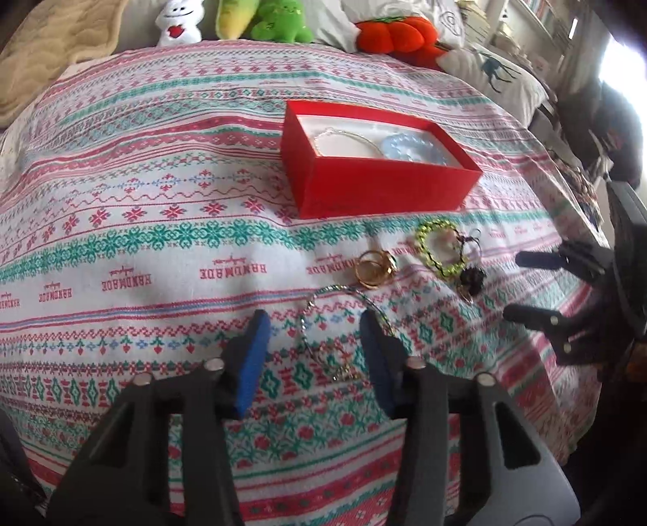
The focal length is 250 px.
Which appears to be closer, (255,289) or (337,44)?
(255,289)

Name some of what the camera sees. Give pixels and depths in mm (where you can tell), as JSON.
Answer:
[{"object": "thin gold bracelet", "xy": [349, 134]}, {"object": "open red box", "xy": [364, 181], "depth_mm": 166}, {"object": "pale blue bead bracelet", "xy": [412, 147]}, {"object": "thin beaded chain bracelet", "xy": [324, 324]}, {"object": "green stone", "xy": [374, 268], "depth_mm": 171}, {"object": "dark charm", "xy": [472, 281], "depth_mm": 176}]

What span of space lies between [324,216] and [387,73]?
41.8 centimetres

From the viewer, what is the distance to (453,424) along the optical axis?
0.344 feet

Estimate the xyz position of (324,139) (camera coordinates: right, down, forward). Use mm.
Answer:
(9, -95, 189)

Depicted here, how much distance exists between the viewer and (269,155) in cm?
22.0

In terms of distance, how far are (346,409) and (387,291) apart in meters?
0.085

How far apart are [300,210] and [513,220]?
0.293 m

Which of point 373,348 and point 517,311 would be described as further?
point 517,311

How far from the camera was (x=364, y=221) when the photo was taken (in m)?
0.190

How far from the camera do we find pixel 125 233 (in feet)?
0.402

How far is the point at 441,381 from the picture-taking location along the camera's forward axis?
64mm

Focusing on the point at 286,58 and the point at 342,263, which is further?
the point at 286,58

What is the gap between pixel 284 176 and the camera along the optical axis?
0.206 metres

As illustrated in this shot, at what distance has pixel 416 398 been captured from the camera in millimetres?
60

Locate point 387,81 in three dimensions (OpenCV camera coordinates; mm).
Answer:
(142, -333, 377)

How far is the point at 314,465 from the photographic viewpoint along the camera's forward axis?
8.5 cm

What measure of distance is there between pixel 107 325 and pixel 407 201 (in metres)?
0.237
